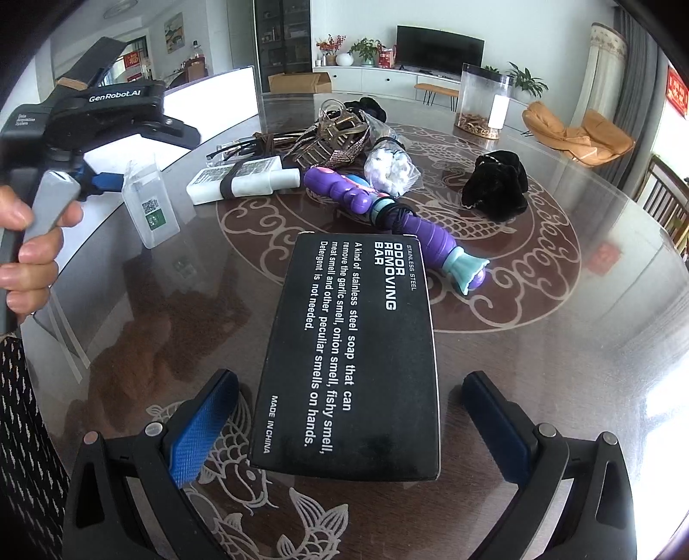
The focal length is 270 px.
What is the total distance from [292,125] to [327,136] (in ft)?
0.64

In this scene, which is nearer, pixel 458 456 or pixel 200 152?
pixel 458 456

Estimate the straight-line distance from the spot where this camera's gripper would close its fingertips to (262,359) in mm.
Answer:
47

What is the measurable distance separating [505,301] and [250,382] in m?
0.16

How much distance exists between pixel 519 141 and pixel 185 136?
1.802 feet

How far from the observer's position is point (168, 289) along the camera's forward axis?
0.16 m

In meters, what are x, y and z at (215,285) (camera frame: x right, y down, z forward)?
(-0.090, -0.004, 0.162)

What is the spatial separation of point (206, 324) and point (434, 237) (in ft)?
0.48

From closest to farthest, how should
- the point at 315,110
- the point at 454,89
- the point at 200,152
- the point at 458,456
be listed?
the point at 458,456
the point at 200,152
the point at 315,110
the point at 454,89

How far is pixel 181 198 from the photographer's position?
0.23 metres

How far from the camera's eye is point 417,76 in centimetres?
204.4

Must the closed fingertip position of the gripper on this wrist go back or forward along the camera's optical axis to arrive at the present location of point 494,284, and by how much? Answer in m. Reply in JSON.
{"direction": "forward", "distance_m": 0.032}

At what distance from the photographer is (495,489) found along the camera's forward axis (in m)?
0.09

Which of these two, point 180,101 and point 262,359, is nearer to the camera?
point 262,359

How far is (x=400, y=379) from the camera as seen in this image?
0.09 m

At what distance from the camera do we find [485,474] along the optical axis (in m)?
0.09

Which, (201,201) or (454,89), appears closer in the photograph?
(201,201)

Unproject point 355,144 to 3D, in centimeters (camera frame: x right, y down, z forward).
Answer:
(0.5, -13.6, 21.8)

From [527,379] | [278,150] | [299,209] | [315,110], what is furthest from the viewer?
[315,110]

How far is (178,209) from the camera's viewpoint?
0.22 m

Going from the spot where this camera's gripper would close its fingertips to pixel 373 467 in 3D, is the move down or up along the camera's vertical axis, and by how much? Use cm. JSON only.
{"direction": "down", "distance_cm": 2.0}

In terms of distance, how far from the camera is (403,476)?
0.07 m

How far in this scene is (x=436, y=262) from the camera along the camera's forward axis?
14.9 centimetres

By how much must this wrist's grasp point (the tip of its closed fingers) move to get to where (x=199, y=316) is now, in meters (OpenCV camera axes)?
(-0.095, -0.021, 0.018)

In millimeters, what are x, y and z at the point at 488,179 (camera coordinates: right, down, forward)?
(117, -95, 186)

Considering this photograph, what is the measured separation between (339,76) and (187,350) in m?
3.50

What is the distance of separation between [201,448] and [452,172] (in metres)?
0.31
